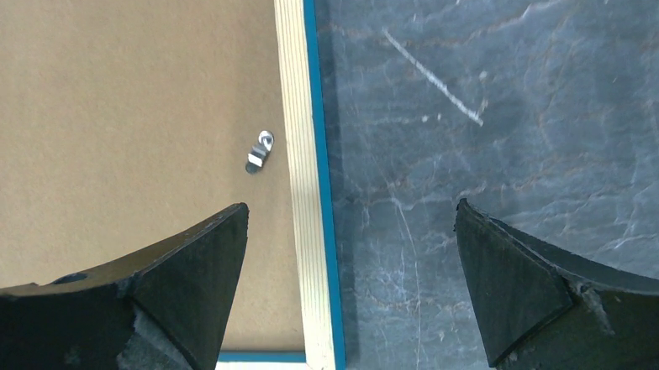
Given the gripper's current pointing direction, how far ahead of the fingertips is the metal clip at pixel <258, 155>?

Around 4.9 centimeters forward.

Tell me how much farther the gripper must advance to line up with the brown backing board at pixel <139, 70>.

Looks like 9.6 centimeters.

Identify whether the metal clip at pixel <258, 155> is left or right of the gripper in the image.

That's left.

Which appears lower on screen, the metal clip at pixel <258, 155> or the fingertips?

The fingertips are lower in the image.

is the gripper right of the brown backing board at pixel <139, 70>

Yes

